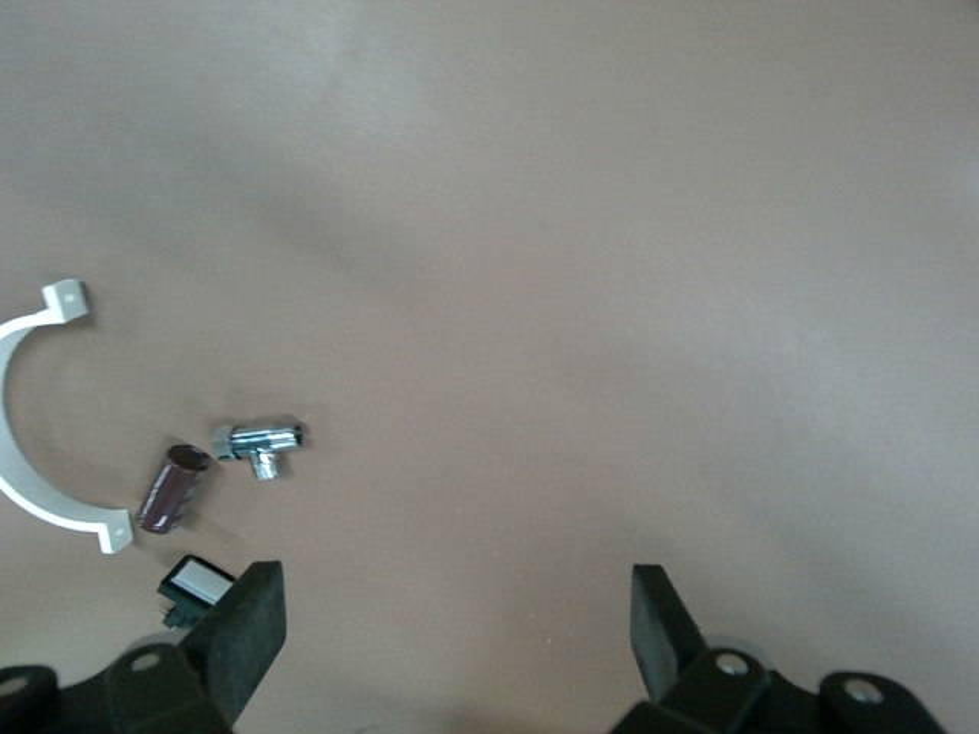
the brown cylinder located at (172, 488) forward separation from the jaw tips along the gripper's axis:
24.8 centimetres
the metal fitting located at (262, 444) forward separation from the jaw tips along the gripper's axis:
24.4 centimetres
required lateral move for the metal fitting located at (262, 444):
left
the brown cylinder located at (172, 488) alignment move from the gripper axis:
21.7 centimetres left / 4.1 centimetres down
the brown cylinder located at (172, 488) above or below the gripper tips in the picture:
above
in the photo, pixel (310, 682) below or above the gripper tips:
below
